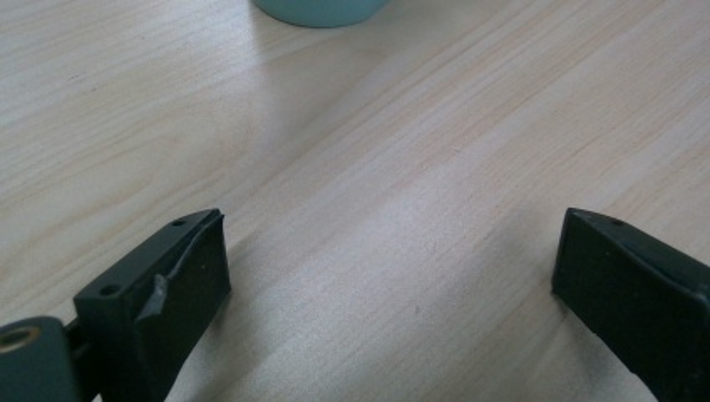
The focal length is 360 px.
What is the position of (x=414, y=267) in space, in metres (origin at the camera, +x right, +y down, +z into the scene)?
(0.017, 0.019, 0.105)

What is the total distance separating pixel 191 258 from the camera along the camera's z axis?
0.072m

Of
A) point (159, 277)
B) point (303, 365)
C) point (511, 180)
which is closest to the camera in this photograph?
point (159, 277)

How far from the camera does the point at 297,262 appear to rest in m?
0.105

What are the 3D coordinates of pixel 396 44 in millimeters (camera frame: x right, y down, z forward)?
(16, -63, 146)

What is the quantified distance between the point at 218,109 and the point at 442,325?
0.341 feet

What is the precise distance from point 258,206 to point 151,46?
0.088m

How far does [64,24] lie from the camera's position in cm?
15.0

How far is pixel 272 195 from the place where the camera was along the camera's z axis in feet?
0.377

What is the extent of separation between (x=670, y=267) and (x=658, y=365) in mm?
17

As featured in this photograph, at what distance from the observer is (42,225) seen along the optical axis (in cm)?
11.0

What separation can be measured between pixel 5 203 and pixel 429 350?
136 mm

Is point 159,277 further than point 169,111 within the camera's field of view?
No

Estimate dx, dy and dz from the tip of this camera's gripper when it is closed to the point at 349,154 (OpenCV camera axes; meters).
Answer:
(-0.012, -0.023, 0.008)

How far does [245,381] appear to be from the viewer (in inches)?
3.61

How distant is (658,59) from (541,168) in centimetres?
7.8

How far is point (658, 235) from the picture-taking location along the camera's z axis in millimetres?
110

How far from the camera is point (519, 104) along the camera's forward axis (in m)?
0.132

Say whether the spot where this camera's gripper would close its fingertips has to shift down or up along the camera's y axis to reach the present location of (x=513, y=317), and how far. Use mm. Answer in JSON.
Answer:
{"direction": "down", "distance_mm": 24}

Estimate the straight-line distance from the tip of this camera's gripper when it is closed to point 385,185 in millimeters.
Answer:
13

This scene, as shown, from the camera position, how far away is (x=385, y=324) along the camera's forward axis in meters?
0.098

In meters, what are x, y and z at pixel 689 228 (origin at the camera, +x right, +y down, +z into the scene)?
(0.102, 0.008, 0.110)

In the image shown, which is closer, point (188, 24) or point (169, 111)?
point (169, 111)

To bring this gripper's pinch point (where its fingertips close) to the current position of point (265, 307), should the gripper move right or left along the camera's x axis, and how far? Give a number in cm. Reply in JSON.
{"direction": "left", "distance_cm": 3.4}

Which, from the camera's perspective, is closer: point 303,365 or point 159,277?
point 159,277

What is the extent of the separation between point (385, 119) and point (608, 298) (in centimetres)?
8.4

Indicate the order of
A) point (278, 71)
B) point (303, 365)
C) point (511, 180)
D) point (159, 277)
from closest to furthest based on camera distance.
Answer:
point (159, 277) → point (303, 365) → point (511, 180) → point (278, 71)
